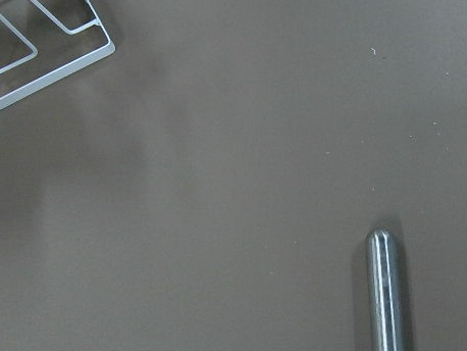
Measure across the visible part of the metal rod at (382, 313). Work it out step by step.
True size ≈ 2.2 cm
Endpoints: (371, 314), (400, 312)
Apparent size = √((400 - 371)² + (314 - 312)²) = 29 px
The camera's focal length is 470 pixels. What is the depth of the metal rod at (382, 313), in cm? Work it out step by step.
Distance = focal length × true size / apparent size = 470 × 2.2 / 29 = 35.7 cm
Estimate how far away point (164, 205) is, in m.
0.381
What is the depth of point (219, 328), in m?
0.362
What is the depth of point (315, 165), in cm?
39.8
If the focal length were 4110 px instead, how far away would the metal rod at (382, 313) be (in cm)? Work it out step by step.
Distance = focal length × true size / apparent size = 4110 × 2.2 / 29 = 311.8 cm
